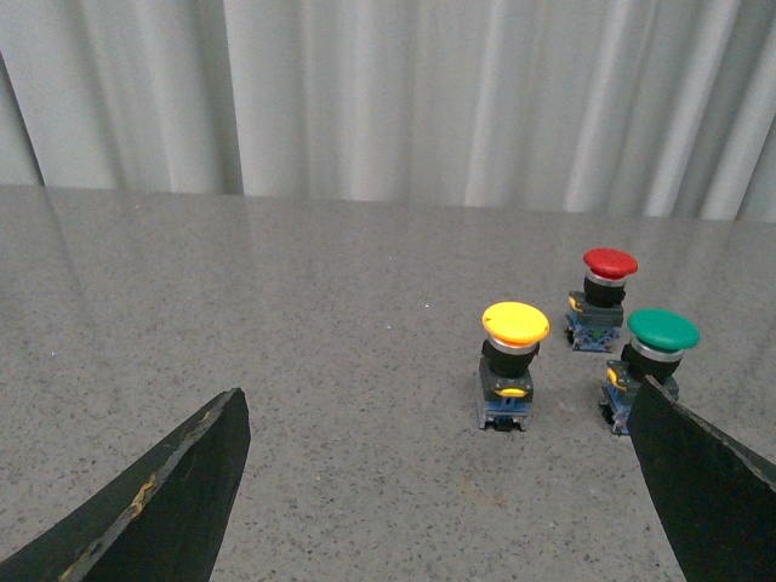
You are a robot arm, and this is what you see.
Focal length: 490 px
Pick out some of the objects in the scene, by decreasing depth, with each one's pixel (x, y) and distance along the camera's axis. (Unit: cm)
1. red push button: [608, 263], 35.1 cm
2. yellow push button: [511, 323], 28.0 cm
3. green push button: [658, 329], 27.7 cm

